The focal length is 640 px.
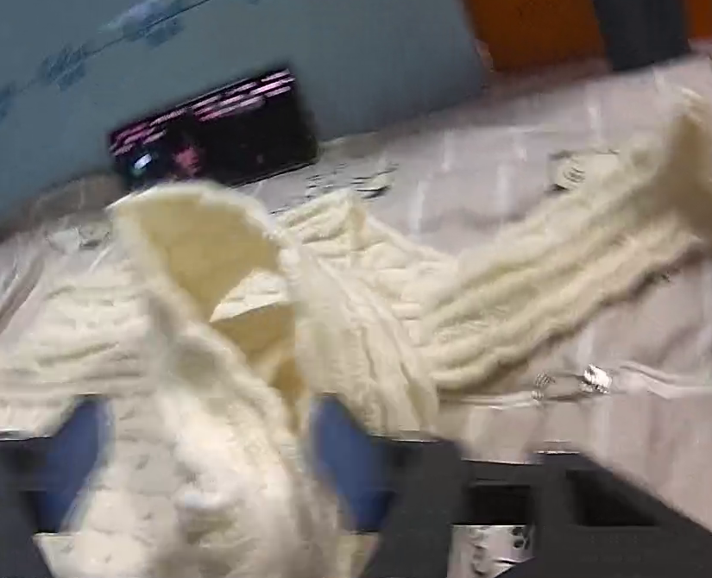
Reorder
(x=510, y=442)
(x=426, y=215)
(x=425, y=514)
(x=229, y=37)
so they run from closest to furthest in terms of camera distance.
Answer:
(x=425, y=514) < (x=510, y=442) < (x=426, y=215) < (x=229, y=37)

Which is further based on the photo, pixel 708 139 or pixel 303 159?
pixel 303 159

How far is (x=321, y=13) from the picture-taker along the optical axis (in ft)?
1.44

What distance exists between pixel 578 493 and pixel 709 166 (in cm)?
18.5

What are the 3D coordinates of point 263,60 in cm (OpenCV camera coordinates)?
(-6.5, -17.1, 45.9)

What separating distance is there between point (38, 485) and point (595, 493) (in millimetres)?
75

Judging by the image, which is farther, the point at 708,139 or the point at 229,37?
the point at 229,37

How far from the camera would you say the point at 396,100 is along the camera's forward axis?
47.4 centimetres

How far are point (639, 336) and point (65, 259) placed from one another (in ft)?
1.33

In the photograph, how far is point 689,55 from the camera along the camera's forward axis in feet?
1.23

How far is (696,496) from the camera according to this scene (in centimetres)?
15.6

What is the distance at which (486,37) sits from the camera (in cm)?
47.9

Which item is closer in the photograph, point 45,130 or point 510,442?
point 510,442

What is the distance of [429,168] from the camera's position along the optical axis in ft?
1.27

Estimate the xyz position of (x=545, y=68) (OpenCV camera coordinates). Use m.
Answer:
(0.151, -0.163, 0.459)

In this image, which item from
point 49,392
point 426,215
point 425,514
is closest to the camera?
point 425,514

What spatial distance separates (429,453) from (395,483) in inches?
0.43

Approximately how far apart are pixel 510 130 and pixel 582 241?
166 mm

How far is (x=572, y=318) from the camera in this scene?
22.4 cm

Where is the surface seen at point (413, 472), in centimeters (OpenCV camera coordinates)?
(0.9, 2.5, 8.7)

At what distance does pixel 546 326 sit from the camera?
22.4 cm

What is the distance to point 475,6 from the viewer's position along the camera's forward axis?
1.528ft

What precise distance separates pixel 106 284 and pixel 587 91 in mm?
329
